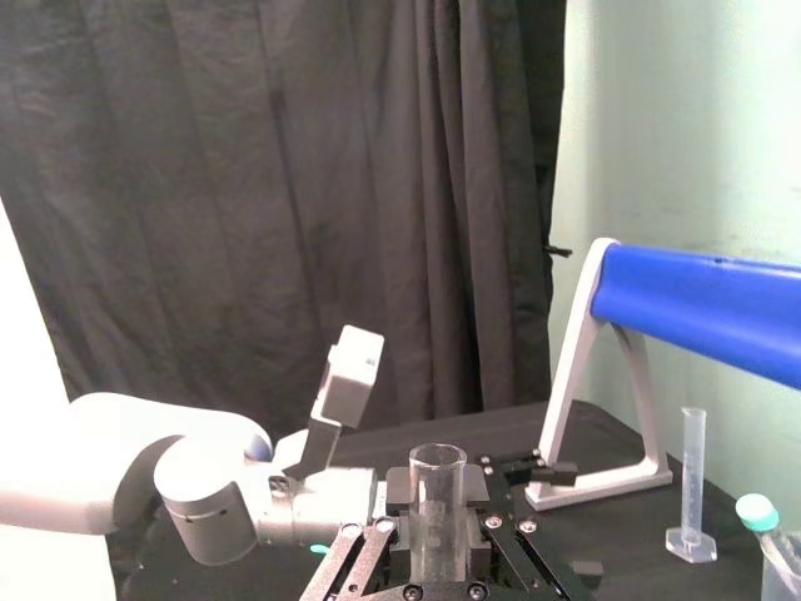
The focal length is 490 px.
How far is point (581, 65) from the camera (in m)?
1.11
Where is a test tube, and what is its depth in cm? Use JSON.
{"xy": [438, 512], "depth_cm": 14.6}
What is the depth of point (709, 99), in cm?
78.8
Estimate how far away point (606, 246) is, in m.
0.47
